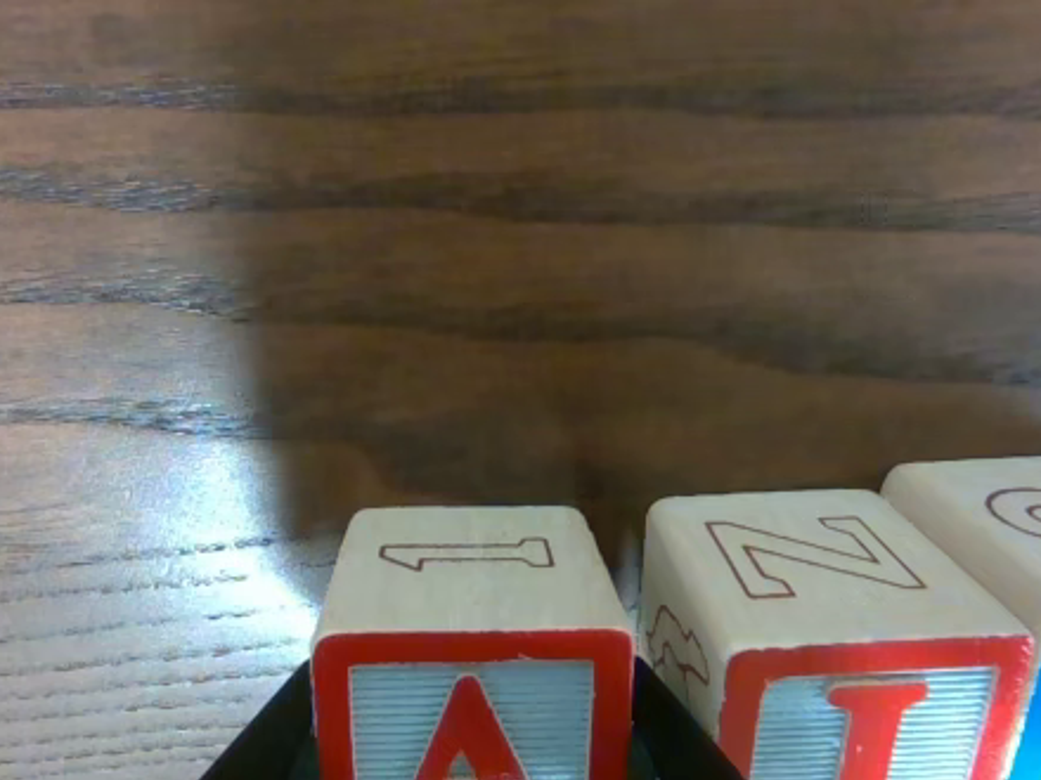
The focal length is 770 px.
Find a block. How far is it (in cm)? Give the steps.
Pixel: (474, 637)
Opposite edges: (313, 679), (630, 679)
Span in pixels = 630 - 313 = 317 px
Physical span ≈ 3.0 cm
Distance = focal length · physical span / span in pixels = 770 · 3.0 / 317 = 7.3 cm
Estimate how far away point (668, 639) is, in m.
0.09
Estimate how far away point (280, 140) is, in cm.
8.1
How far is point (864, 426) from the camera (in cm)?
9.5
